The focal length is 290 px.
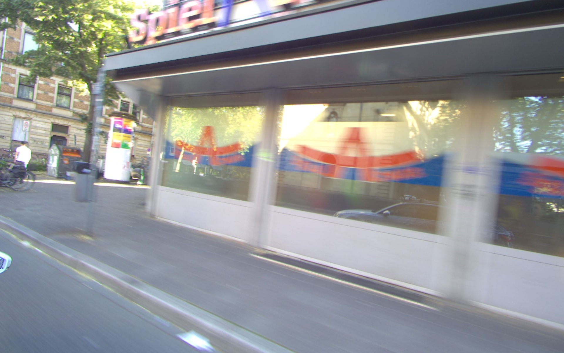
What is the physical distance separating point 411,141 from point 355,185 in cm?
103

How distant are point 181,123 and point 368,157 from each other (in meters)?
4.52

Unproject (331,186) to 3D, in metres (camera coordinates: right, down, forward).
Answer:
(0.88, 0.05, 5.24)

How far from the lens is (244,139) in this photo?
5.86 meters

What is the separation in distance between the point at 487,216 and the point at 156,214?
22.1ft

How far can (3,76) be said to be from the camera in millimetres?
25057

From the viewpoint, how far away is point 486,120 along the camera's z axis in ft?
12.4

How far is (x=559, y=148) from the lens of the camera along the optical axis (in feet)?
11.4

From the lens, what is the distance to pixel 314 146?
5.09 m

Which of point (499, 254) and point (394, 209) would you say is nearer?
point (499, 254)

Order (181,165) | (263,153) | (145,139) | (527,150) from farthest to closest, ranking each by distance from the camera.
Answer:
(145,139), (181,165), (263,153), (527,150)

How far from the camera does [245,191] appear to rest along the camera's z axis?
10331 mm

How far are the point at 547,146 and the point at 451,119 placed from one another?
1088mm

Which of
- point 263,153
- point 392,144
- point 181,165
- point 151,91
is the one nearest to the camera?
point 392,144

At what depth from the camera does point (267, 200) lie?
5.48 m

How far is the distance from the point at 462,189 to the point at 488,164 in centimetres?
44

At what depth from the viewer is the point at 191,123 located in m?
6.71

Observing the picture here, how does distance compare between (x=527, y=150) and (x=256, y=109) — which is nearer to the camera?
(x=527, y=150)

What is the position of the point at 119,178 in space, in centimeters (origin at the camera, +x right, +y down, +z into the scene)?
(-979, -35, 1732)

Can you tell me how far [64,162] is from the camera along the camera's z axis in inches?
636

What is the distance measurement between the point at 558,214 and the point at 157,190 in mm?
7431

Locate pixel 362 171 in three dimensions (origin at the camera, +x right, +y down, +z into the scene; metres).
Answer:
(1.27, -0.19, 4.62)

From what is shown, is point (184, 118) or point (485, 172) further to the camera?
point (184, 118)
